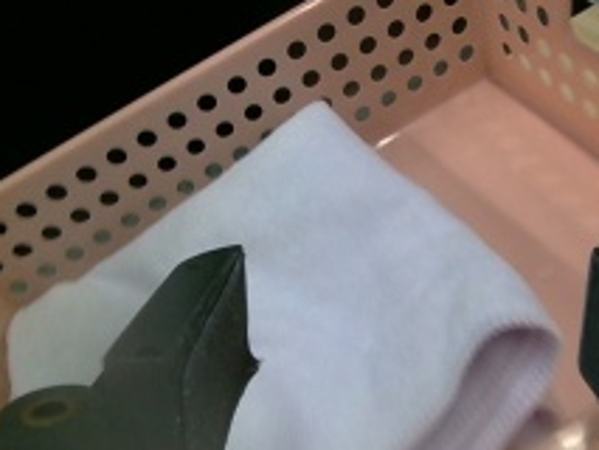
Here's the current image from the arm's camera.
Report the point-to-point distance between the towel seen at <330, 254> and the spot at <248, 91>. [cm] Round it.
=> 9
Report the depth value at the spot at <248, 91>. [cm] Round it.
=> 27
How far is the towel seen at <330, 254> from me, looking through this camera in cm? Round it.
=> 23
If you measured from the camera, would the spot at <116, 397> or the spot at <597, 437> be closer?
=> spot at <116, 397>
So how far away from us is the spot at <400, 268> in this picture in cm? Round it.
=> 21
I want to know how far the spot at <372, 246> is from the camera. [cm] Round it.
=> 22
Find the depth of the spot at <181, 198>. [cm] Round it.
=> 29
